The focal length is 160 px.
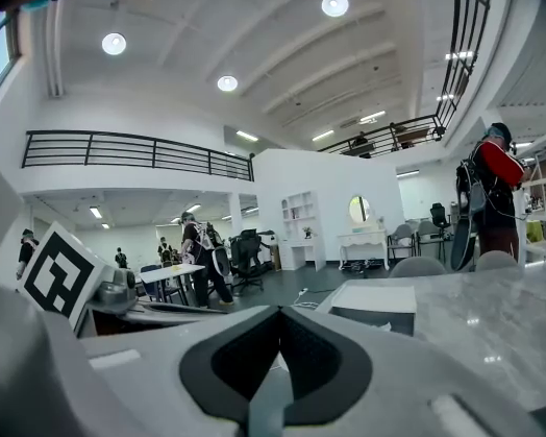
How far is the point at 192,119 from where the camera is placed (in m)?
4.268

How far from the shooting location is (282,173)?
14.695ft

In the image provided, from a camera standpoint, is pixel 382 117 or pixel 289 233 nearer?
pixel 289 233

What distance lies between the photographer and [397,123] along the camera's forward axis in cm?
375.9

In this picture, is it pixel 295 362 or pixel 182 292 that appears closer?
pixel 295 362

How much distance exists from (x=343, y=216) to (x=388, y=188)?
1.181m

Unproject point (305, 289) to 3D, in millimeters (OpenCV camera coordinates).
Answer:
(533, 1166, 2400)

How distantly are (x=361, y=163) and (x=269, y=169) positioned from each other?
265.6 centimetres

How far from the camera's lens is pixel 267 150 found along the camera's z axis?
16.034 feet

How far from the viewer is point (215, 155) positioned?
15.348 feet

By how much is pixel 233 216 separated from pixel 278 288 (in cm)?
266.2

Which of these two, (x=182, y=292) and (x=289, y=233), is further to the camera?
(x=289, y=233)

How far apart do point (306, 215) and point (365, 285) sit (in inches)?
132.09

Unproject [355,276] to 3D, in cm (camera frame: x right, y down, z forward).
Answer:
(148.8, 104.3, 249.9)

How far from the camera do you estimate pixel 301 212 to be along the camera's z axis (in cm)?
406.0

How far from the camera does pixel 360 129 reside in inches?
257.29

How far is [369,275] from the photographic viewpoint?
2382 mm

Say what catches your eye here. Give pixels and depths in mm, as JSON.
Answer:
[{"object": "box", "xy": [374, 314], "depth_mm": 338}]
